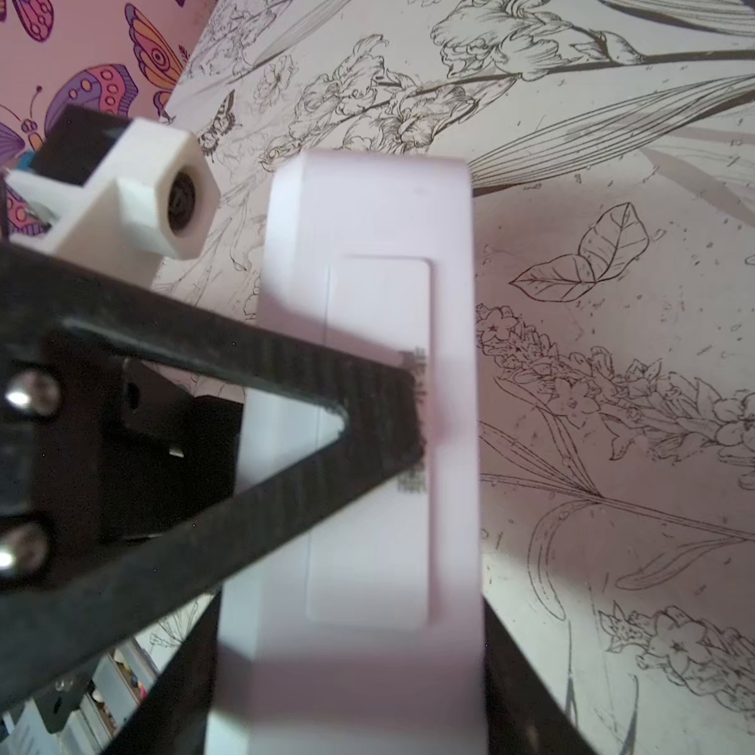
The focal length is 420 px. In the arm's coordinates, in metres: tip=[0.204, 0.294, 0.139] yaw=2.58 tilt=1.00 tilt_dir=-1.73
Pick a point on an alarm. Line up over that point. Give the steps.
Alarm: at (376, 555)
Going straight down, the gripper lands at: (345, 612)
Gap right in the picture ≈ 0.017 m
Gap up in the picture ≈ 0.011 m
Picture right, in the arm's axes = (cos(yaw), sin(yaw)) = (cos(2.58), sin(2.58)) = (-0.846, 0.533)
Picture up, in the arm's axes = (-sin(yaw), cos(yaw)) = (-0.533, -0.846)
Move = gap right × picture right + gap up × picture up = 0.017 × (-0.846, 0.533) + 0.011 × (-0.533, -0.846) = (-0.020, 0.000) m
Goal = tip + move = (0.204, 0.294) + (-0.020, 0.000) = (0.184, 0.294) m
Length of the move = √((-0.020)² + 0.000²) = 0.02000 m
Lined up already (within 0.02 m)? 0.02000 ≥ 0.02, so no
